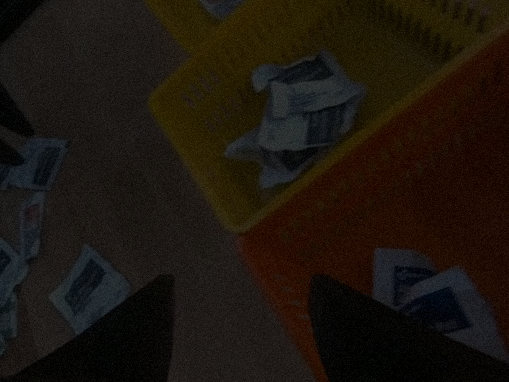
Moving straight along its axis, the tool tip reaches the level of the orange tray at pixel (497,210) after 8 centimeters.
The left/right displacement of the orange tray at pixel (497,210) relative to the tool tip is 12 centimeters right.
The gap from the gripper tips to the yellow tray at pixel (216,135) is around 17 centimeters.
